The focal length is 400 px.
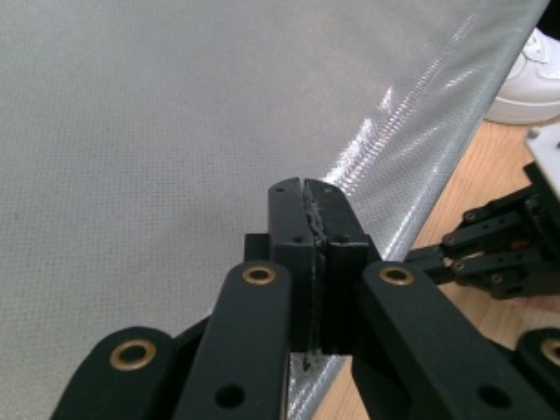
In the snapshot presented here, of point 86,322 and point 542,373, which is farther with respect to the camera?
point 86,322

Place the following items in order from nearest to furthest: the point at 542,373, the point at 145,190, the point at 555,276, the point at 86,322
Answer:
the point at 542,373
the point at 86,322
the point at 145,190
the point at 555,276

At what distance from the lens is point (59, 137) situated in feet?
0.508

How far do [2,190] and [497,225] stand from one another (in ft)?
0.894

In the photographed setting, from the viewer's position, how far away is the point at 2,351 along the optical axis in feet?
0.422

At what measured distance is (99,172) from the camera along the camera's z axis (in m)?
0.155

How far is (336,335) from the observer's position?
87 mm

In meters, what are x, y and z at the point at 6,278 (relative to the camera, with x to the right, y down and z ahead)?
(-0.097, 0.024, 0.135)

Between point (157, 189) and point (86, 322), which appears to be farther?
point (157, 189)

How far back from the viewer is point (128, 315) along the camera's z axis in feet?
0.453

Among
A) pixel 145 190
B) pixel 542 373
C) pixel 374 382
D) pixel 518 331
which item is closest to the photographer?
pixel 542 373

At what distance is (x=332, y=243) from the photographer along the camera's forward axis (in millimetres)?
81

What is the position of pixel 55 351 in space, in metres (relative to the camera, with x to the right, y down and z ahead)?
(-0.076, 0.048, 0.130)

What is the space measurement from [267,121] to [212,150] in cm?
3.0

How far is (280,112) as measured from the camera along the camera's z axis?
0.608ft

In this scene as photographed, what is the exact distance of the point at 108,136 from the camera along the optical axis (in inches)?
6.34

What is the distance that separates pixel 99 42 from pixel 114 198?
2.91 inches

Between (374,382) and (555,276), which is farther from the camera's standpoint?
(555,276)

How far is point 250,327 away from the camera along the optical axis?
0.062 meters

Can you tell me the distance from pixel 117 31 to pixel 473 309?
0.325 metres

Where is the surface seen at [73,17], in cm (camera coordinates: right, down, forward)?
(-9.3, -8.7, 17.3)

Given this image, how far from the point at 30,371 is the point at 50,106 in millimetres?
101

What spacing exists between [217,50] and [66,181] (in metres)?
0.092
